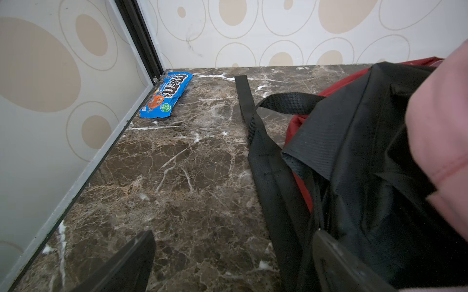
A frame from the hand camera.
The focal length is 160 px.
Viewed through the wrist-mounted camera, the blue candy packet at (158, 107) is displaced vertically from the gripper's boresight by 0.6 inches up.
The gripper is lined up with the backpack at (345, 171) once it moves 3.6 inches to the right and 0.4 inches up.
The camera depth at the backpack at (345, 171) is 5.2 inches.
To line the gripper up with the blue candy packet at (158, 107), it needs to move 5.0 inches to the left.
